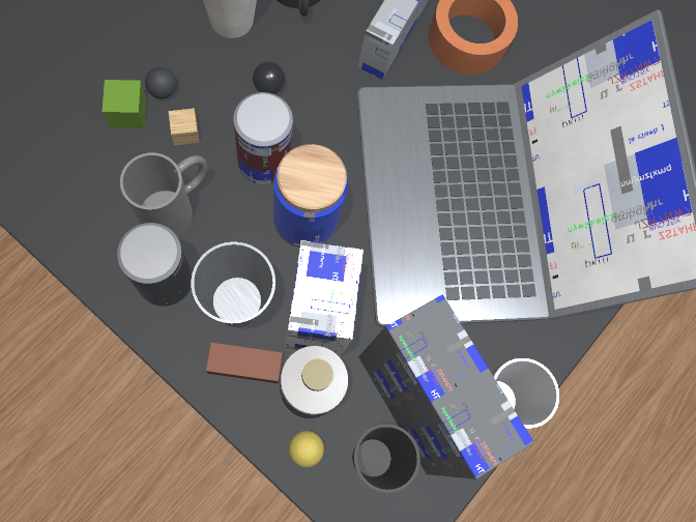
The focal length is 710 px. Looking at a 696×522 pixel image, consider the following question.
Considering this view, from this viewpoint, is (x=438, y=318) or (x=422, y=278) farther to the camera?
(x=422, y=278)

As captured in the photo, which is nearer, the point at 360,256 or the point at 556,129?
the point at 360,256

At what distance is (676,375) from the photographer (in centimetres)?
157.3

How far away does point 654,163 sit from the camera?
0.794 metres

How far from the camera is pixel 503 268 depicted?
880 millimetres

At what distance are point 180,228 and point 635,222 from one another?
52.1cm

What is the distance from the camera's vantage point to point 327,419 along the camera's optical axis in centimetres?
81.9

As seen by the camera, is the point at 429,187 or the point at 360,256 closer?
the point at 360,256

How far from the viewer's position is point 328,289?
2.321ft

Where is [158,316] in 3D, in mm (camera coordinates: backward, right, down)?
(-829, -224, 66)

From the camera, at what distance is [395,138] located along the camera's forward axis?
91.2 cm

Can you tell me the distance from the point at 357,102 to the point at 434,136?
110 mm

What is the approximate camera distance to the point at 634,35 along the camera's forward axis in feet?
2.724

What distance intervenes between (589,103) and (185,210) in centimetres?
49.9

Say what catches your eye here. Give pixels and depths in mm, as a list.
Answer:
- box [443,394]: 637 mm
- jar [309,194]: 742 mm
- block [124,104]: 850 mm
- mug [158,186]: 853 mm

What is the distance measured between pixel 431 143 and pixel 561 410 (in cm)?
84.2

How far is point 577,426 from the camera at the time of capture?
1.518 meters

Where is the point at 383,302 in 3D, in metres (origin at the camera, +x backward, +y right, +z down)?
(-0.851, 0.043, 0.050)
